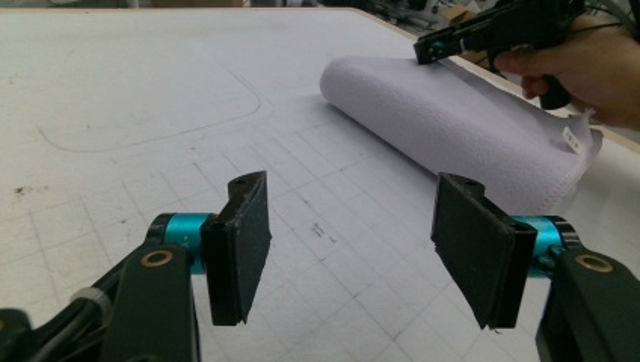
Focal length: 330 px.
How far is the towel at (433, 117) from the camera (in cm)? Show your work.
Physical size ≈ 18.8 cm
Edge pixels: (323, 72), (578, 177)
Size in the image = √((578 - 323)² + (177 - 72)²) = 276 px
Distance = focal length · physical size / size in the image = 330 · 18.8 / 276 = 22.5 cm
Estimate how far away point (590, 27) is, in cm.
25.7
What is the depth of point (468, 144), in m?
0.21
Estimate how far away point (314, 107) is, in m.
0.28
